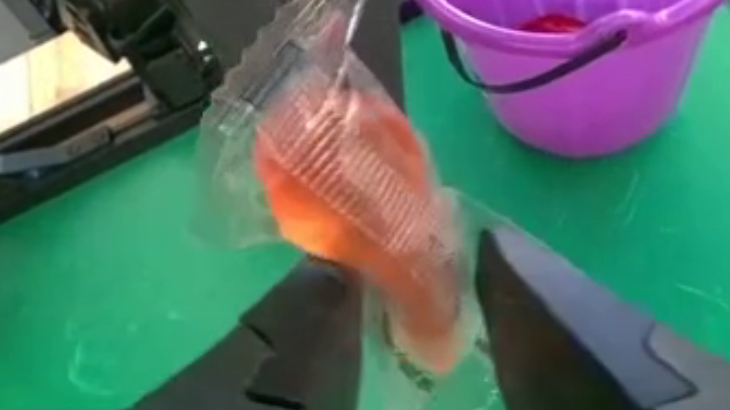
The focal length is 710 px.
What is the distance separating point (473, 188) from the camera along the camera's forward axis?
1.405ft

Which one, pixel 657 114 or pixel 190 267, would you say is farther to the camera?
pixel 190 267

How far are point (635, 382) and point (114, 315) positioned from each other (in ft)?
1.42

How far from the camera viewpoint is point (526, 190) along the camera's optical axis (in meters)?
0.42

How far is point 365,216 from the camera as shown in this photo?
9.2cm

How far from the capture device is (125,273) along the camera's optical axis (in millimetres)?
468

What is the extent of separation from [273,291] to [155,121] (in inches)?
18.02

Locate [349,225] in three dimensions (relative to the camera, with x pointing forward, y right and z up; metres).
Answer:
(0.092, -0.002, -0.003)

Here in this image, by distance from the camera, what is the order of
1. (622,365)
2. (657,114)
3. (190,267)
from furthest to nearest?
(190,267), (657,114), (622,365)

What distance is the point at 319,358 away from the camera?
69 mm

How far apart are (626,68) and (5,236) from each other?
43.7 centimetres

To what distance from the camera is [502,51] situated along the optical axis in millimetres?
309

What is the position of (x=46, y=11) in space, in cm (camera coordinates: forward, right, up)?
(154.7, -70.4, 42.8)

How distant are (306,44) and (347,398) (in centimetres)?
4.3

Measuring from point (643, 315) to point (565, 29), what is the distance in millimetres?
397

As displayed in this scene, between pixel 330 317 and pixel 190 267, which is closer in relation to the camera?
pixel 330 317

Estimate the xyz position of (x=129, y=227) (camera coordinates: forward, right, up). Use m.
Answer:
(0.487, -0.160, -0.015)

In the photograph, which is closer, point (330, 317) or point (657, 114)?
point (330, 317)

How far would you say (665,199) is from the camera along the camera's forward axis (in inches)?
15.31

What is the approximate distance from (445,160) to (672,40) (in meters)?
0.17

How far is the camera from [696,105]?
1.359ft

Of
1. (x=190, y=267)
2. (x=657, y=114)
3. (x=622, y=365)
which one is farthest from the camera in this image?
(x=190, y=267)

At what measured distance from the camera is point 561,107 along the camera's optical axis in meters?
0.35
